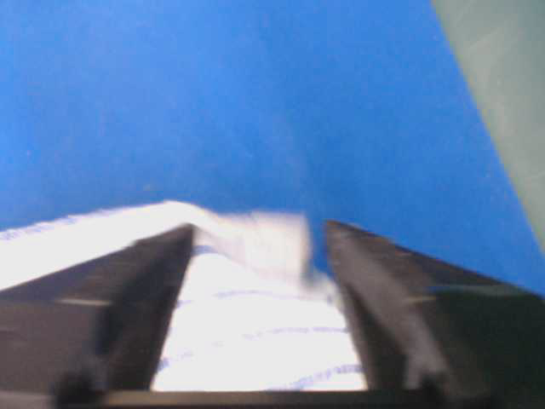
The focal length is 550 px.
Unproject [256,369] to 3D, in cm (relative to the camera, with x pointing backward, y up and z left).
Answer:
(-23.2, -6.6, 0.5)

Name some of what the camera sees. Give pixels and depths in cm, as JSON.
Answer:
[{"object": "towel", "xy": [256, 333], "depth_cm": 23.7}]

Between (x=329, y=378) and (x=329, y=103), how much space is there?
13.0 cm

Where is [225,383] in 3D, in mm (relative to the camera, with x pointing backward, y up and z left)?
(-230, -71, 18)

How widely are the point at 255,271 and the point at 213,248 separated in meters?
0.022

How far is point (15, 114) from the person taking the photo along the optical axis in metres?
0.265

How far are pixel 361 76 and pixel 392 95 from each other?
0.059 ft

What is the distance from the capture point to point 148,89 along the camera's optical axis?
272mm

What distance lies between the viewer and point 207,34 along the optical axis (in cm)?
28.2

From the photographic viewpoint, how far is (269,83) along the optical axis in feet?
0.901

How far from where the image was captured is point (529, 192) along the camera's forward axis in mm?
262

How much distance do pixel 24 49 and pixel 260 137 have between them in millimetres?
127

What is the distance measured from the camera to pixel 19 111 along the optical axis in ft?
0.870

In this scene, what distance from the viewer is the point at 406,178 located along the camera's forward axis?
0.856ft

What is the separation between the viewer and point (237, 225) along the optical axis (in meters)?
0.252
